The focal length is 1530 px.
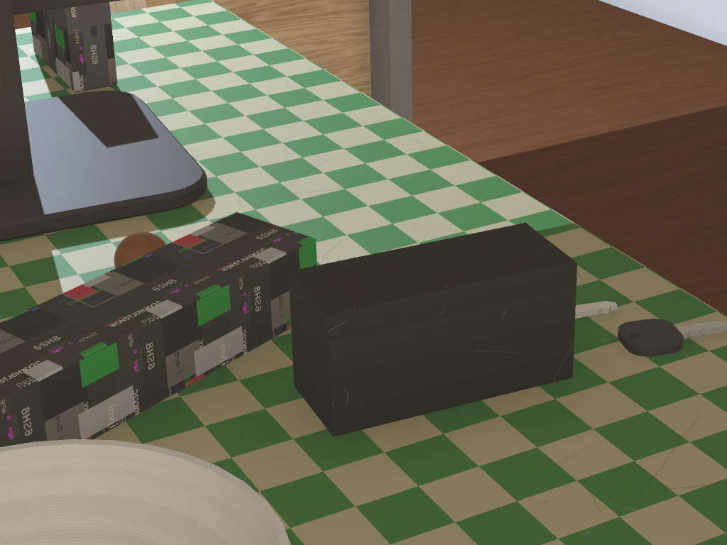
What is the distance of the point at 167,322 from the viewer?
58.9 centimetres

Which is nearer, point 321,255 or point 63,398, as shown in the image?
point 63,398

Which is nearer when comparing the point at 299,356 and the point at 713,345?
the point at 299,356

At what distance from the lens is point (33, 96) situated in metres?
0.926

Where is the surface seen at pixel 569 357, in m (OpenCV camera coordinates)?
(0.081, 0.033, 0.603)

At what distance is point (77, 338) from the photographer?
1.875 feet

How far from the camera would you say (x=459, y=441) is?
1.867 ft

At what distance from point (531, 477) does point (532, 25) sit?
10.969ft

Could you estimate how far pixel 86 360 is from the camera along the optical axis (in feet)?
1.840

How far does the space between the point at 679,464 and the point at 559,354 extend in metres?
0.072

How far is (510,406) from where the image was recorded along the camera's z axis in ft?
1.937

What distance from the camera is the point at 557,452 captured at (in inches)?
22.07

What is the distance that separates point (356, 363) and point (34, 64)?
0.496 m

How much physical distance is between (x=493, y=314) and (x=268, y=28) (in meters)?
1.771

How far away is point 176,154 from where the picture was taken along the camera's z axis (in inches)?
31.79

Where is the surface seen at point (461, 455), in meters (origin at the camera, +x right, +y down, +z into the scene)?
(0.036, 0.067, 0.560)

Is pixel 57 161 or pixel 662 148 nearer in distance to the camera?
pixel 57 161

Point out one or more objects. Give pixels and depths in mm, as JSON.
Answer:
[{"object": "block", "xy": [432, 326], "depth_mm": 570}]
